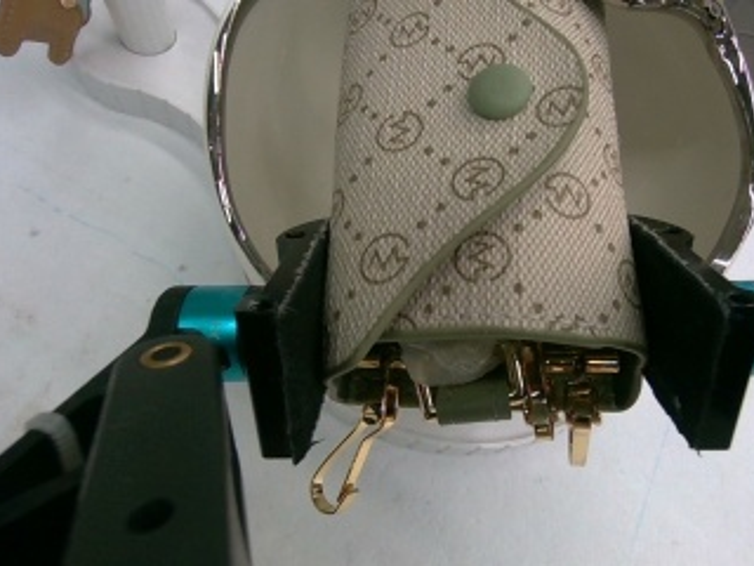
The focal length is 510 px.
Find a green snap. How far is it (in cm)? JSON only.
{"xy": [498, 93], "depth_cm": 8.7}
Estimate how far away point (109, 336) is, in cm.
16.3
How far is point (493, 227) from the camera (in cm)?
8.3
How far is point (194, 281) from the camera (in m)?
0.17
